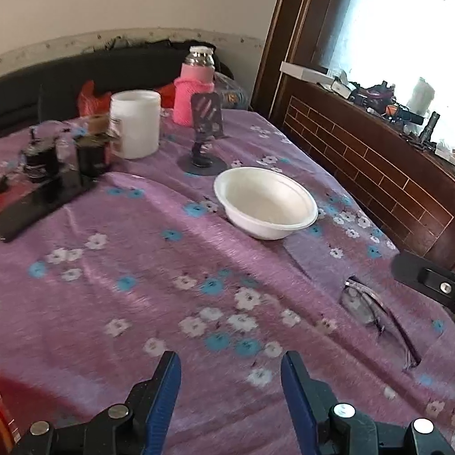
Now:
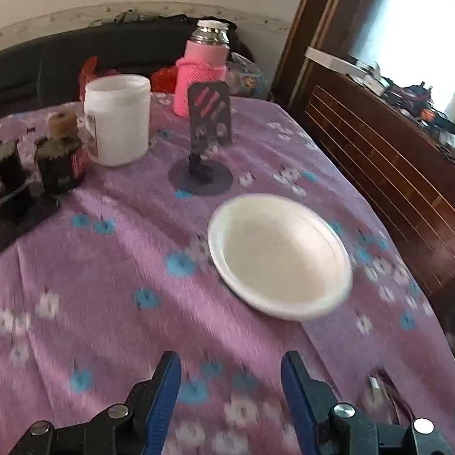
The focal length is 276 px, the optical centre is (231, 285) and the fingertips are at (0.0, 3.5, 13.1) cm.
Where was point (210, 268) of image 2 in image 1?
[217, 213]
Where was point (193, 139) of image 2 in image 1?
[196, 134]
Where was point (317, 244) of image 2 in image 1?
[292, 196]
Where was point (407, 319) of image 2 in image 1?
[373, 250]
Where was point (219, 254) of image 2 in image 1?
[223, 196]
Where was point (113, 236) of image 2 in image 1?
[143, 198]
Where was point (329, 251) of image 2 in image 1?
[300, 199]
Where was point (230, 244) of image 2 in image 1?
[229, 194]
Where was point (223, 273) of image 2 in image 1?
[227, 208]
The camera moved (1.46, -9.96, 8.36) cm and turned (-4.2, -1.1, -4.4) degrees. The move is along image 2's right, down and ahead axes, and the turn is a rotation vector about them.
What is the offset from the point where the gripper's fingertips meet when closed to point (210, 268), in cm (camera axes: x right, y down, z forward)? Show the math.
In image 1: (217, 213)
Lens distortion: small
Without the rotation = (217, 213) rotated by (4.2, 1.1, 4.4) degrees = (229, 190)
Parallax in y = 190 - 268 = -78 px
Pixels from centre = 190 - 285 = -95 px
Depth = (focal length * move down - pixels from centre * move ahead) / parallax = (276 * (-9.96) - (-95) * 8.36) / (-78) = (-2748.96 - (-794.2)) / (-78) = -1954.76 / (-78) = 25.1 cm
Right of the camera = (x - centre x) * depth / focal length = (210 - 231) * 25.1 / 276 = -1.9 cm
Down from the camera = (y - centre y) * depth / focal length = (268 - 285) * 25.1 / 276 = -1.5 cm
From the fingertips = (right, down, depth) - fingertips = (-1.9, -1.5, 25.1) - (0.0, 3.5, 13.1) = (-1.9, -5.0, 12.0) cm
If I closed now, would that point be between the fingertips? no
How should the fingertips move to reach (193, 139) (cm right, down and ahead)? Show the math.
In image 1: (196, 134)
Lens distortion: too large to triangulate
Depth: about 27.1 cm
Right of the camera: about -4.1 cm
Down from the camera: about -16.1 cm
From the fingertips = (right, down, depth) - fingertips = (-4.1, -16.1, 27.1) - (0.0, 3.5, 13.1) = (-4.1, -19.6, 14.0) cm
If I closed now, would that point be between the fingertips? no
